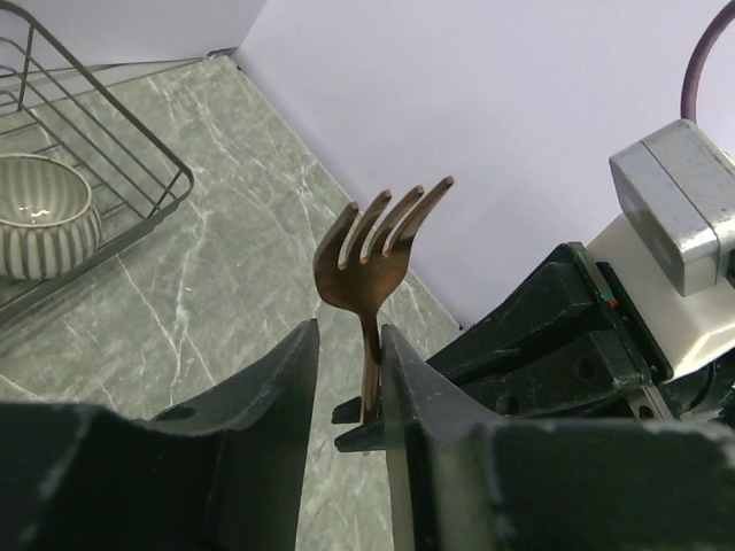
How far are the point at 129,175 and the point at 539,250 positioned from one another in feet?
1.993

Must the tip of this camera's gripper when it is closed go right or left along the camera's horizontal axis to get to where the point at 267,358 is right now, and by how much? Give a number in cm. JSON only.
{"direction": "left", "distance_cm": 1.8}

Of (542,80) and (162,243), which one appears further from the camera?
(542,80)

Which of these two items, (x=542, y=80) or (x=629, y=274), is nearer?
(x=629, y=274)

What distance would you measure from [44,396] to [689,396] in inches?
18.53

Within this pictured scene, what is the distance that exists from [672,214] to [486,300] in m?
0.726

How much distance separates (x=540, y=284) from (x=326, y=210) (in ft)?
1.894

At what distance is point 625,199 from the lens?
0.492 feet

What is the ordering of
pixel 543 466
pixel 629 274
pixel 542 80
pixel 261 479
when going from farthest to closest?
pixel 542 80
pixel 629 274
pixel 261 479
pixel 543 466

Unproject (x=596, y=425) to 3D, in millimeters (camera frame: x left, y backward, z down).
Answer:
(-17, -33, 11)

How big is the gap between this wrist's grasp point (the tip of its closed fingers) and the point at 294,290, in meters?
0.476

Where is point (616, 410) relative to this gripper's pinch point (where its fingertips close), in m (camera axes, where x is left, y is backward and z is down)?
(-0.098, -0.014, 0.031)

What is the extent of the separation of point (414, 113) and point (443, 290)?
0.334 metres

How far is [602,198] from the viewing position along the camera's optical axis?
653 millimetres

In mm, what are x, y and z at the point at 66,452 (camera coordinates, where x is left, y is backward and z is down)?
(24, -36, 14)

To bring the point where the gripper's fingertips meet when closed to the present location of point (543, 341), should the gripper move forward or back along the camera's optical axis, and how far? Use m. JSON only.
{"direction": "forward", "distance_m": 0.025}

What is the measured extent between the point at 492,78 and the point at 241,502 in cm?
66.3

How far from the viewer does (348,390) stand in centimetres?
60.6

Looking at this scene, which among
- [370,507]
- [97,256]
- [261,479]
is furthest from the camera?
[370,507]

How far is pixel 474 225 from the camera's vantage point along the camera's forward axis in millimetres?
759

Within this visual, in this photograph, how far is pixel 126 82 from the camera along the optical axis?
0.577 meters

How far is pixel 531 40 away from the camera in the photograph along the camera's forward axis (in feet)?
1.901

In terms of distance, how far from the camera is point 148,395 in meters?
0.444

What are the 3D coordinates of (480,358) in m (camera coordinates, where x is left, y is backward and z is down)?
(-0.047, -0.184, 0.033)

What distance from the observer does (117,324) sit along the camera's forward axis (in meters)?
0.453

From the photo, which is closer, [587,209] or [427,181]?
[587,209]

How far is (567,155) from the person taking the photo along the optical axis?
2.100ft
